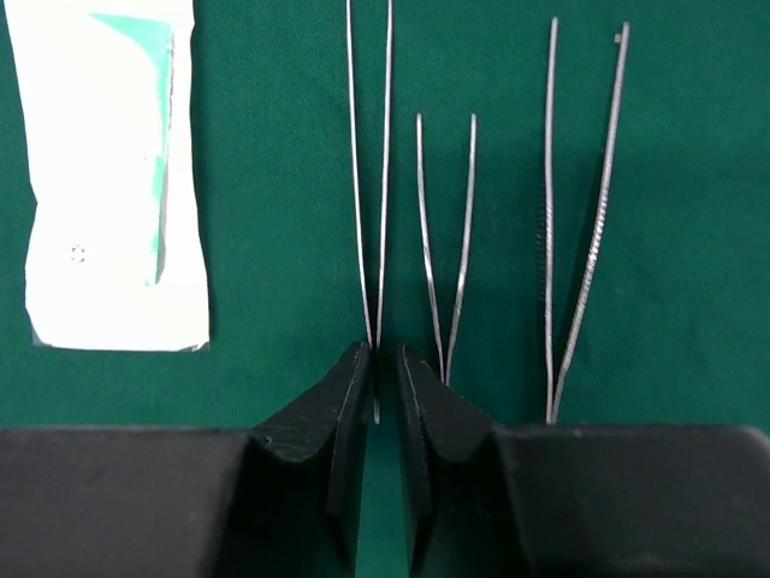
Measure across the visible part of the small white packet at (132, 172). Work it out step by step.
True size ≈ 5.3 cm
Edges: (31, 178), (192, 170)
Apparent size = √((192 - 31)² + (178 - 170)²) = 161 px
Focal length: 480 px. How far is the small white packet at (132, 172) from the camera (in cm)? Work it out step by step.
Depth = focal length · true size / apparent size = 480 · 5.3 / 161 = 15.8 cm
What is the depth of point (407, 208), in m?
0.146
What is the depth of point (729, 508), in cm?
3.0
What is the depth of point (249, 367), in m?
0.155
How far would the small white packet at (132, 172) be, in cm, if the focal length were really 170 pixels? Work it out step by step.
Depth = focal length · true size / apparent size = 170 · 5.3 / 161 = 5.6 cm
